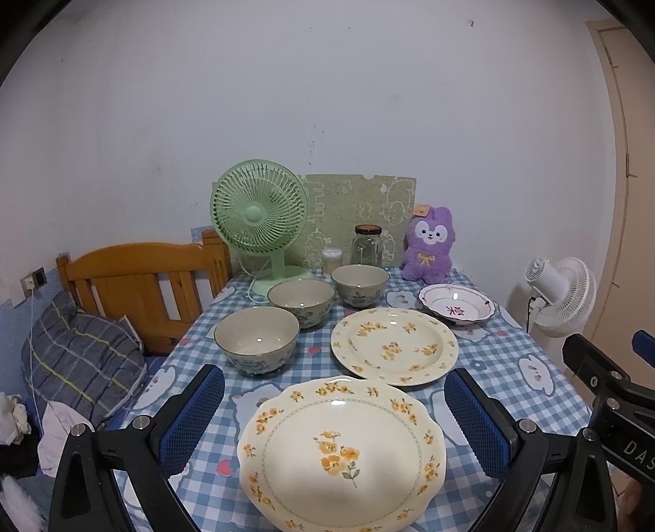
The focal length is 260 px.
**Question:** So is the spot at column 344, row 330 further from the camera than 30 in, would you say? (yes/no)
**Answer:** no

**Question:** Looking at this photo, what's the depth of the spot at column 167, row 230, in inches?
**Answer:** 29.4 in

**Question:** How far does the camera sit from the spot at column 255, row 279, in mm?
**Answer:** 676 mm

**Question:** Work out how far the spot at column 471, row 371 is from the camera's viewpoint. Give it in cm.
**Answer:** 34.4 cm

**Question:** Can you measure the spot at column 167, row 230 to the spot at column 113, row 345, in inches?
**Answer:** 17.8 in

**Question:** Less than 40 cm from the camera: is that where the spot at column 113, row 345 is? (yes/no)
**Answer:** no

